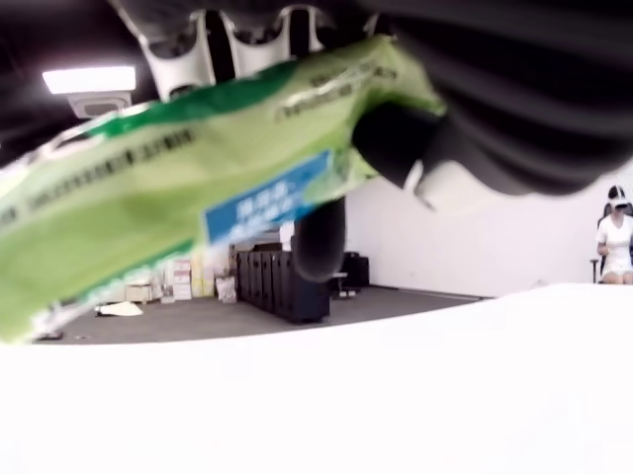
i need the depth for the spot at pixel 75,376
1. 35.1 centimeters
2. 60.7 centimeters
1. 35.1 centimeters
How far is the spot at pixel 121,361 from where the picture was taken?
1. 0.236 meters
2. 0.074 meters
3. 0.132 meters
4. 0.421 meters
4. 0.421 meters
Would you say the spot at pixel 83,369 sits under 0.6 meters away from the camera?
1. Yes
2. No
1. Yes
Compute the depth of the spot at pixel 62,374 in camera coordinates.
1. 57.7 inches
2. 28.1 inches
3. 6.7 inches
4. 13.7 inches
4. 13.7 inches
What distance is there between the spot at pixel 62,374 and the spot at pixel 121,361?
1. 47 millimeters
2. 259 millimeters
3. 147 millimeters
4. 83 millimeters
4. 83 millimeters
